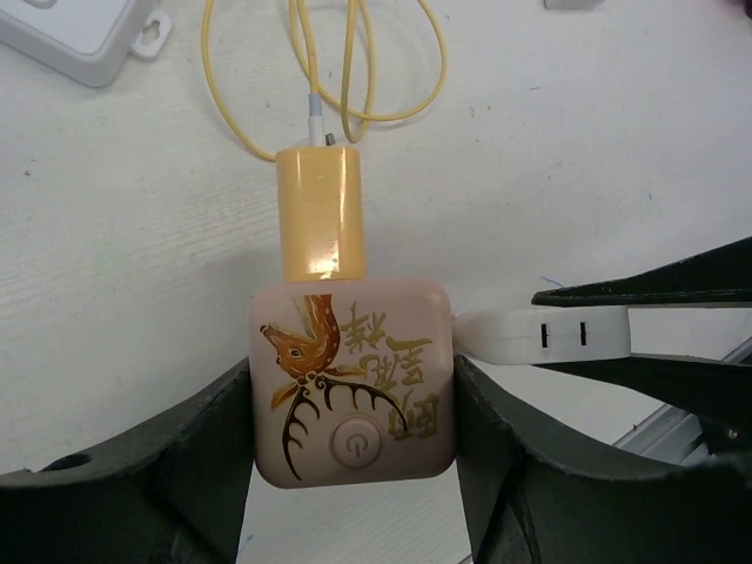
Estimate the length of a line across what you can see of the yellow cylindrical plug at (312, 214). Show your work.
Real span ≈ 2.5 cm
Endpoints: (280, 216), (362, 211)
Span in the image = √((362 - 280)² + (216 - 211)²) = 82 px
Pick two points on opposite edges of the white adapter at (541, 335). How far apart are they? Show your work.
Real span ≈ 1.6 cm
Endpoints: (540, 308), (542, 363)
Span in the image = √((542 - 540)² + (363 - 308)²) = 55 px
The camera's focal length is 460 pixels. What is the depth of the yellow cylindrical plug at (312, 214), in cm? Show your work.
Distance = focal length · real span / span in the image = 460 · 2.5 / 82 = 14.0 cm
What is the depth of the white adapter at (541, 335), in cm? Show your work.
Distance = focal length · real span / span in the image = 460 · 1.6 / 55 = 13.4 cm
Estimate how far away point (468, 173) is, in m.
0.307
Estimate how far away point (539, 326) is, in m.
0.130
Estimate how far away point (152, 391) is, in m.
0.221
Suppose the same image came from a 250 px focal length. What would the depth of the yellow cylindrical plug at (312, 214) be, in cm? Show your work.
Distance = focal length · real span / span in the image = 250 · 2.5 / 82 = 7.6 cm
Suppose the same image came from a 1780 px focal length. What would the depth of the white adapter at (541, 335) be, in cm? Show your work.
Distance = focal length · real span / span in the image = 1780 · 1.6 / 55 = 51.8 cm
